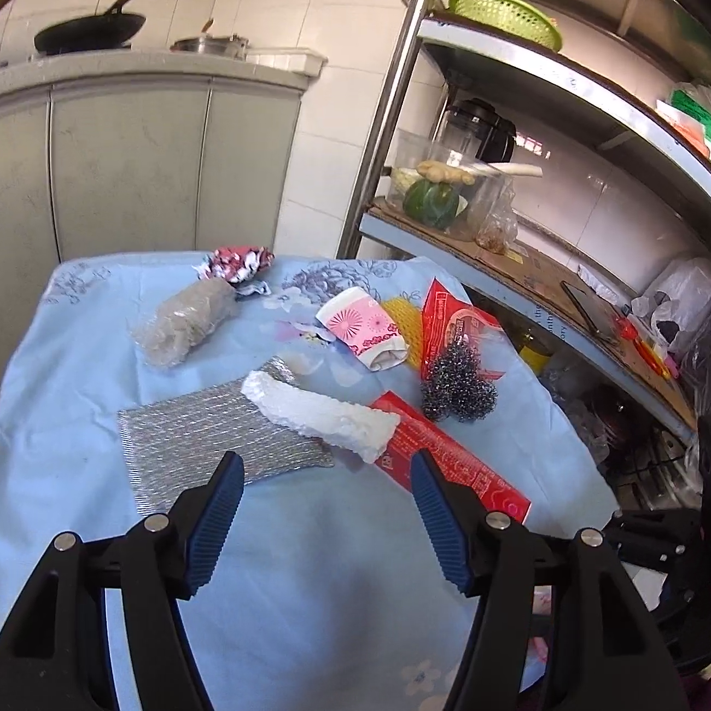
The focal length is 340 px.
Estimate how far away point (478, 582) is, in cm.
6.1
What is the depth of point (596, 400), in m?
0.693
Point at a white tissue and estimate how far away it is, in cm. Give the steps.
Pixel: (363, 430)
Opposite edges: (243, 394), (388, 440)
Apparent size = √((388 − 243)² + (440 − 394)²) = 152 px
Real size ≈ 9.6 cm
Depth = focal length × real size ÷ apparent size = 340 × 9.6 ÷ 152 = 21.5 cm
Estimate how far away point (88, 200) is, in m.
0.489
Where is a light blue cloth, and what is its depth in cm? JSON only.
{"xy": [327, 606], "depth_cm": 14.7}
